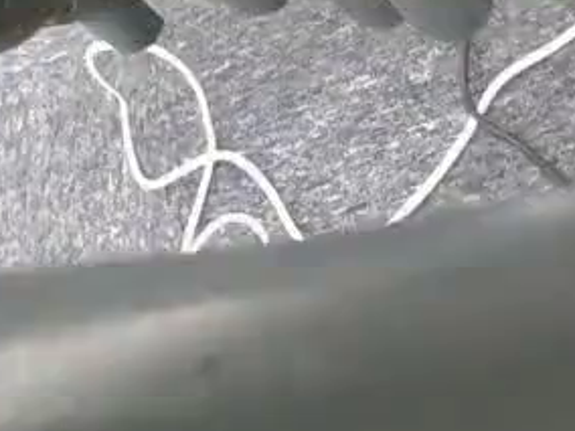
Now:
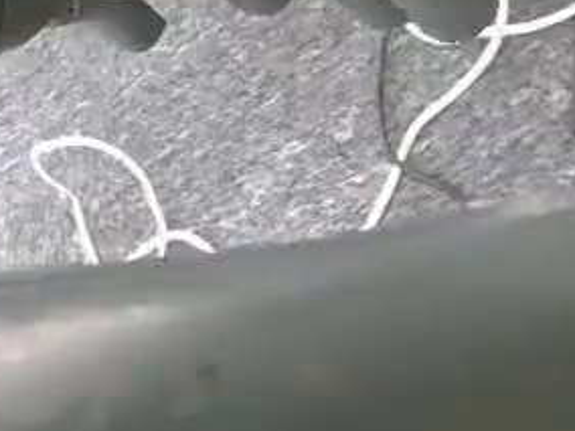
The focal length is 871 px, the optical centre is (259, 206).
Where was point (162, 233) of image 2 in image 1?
[211, 152]
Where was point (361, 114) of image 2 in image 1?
[442, 56]
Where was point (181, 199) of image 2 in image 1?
[235, 118]
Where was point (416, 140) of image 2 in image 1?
[499, 93]
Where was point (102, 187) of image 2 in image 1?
[152, 94]
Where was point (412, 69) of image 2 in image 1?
[506, 16]
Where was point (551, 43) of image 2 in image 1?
out of view
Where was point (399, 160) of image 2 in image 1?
[478, 112]
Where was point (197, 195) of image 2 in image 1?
[253, 116]
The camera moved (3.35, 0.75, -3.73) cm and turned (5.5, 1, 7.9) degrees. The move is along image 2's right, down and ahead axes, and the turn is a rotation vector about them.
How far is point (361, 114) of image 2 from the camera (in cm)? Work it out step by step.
Same point in image 1: (442, 56)
Lens distortion: small
With the camera's turn undone = (442, 56) rotated by (-5.5, -1, -7.9) degrees = (408, 119)
Disparity in x = 408 - 361 = 47 px
Pixels from centre = 408 - 259 = 149 px
Depth = (focal length * move right - pixels from centre * move ahead) / disparity = (871 * 3.35 - 149 * (-3.73)) / 47 = (2917.85 - (-555.77)) / 47 = 3473.62 / 47 = 73.9 cm
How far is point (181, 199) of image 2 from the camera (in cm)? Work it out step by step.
Same point in image 1: (235, 118)
Lens distortion: small
With the camera's turn undone = (235, 118) rotated by (-5.5, -1, -7.9) degrees = (214, 207)
Disparity in x = 214 - 181 = 33 px
Pixels from centre = 214 - 259 = -45 px
Depth = (focal length * move right - pixels from centre * move ahead) / disparity = (871 * 3.35 - (-45) * (-3.73)) / 33 = (2917.85 - 167.85) / 33 = 2750 / 33 = 83.3 cm
